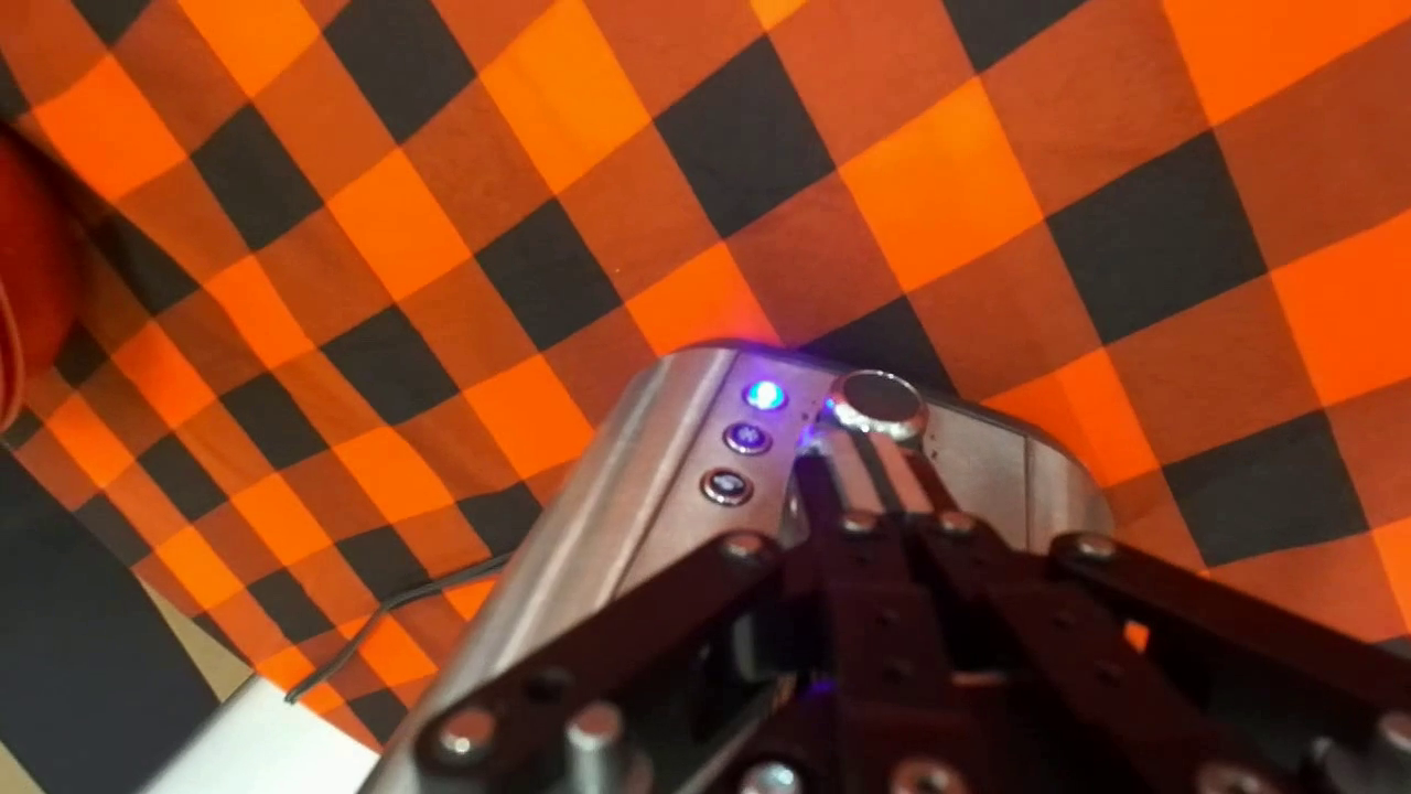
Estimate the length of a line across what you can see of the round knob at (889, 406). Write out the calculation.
Real size ≈ 2.5 cm
Opposite edges: (829, 391), (928, 416)
Size in the image = √((928 − 829)² + (416 − 391)²) = 102 px
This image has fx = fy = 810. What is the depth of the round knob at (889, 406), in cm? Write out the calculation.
Distance = focal length × real size / size in the image = 810 × 2.5 / 102 = 19.9 cm
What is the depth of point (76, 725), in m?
0.69
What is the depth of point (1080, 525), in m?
0.20
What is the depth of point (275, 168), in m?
0.28
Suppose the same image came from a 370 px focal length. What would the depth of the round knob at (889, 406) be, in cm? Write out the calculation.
Distance = focal length × real size / size in the image = 370 × 2.5 / 102 = 9.1 cm
